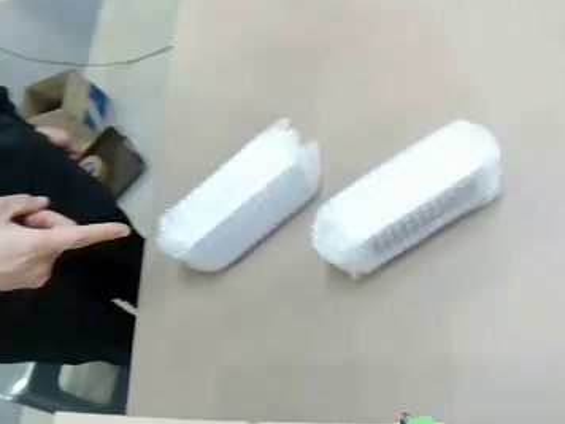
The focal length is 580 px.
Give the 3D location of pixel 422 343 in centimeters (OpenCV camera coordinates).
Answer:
(12.7, 11.4, 49.3)

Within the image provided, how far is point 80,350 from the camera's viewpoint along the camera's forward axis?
2.879ft

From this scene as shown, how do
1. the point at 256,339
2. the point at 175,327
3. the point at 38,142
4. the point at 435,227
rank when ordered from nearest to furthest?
the point at 435,227 → the point at 256,339 → the point at 175,327 → the point at 38,142

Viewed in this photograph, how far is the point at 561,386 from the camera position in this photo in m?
0.435

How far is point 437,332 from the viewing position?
0.492 metres

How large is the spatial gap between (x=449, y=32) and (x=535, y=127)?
150mm

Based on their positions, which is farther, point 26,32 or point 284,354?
point 26,32

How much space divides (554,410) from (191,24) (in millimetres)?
644

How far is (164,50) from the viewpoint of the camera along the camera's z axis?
214.1cm

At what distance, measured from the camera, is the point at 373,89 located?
614 mm

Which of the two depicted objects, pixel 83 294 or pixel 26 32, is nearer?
pixel 83 294

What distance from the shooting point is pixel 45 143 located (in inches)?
30.15

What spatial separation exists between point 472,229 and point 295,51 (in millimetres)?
303

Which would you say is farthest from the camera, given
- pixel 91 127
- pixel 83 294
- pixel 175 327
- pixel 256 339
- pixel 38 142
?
pixel 91 127

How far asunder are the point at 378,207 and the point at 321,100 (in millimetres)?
201

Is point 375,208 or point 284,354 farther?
point 284,354

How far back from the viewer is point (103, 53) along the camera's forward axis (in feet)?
7.491

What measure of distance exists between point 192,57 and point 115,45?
1721mm

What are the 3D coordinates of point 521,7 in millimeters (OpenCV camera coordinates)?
(272, -235, 587)

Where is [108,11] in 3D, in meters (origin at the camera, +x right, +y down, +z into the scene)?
(-0.751, -0.915, 2.393)

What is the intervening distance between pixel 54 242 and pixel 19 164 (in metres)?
0.275

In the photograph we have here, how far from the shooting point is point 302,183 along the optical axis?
555 millimetres

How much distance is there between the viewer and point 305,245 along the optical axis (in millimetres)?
572
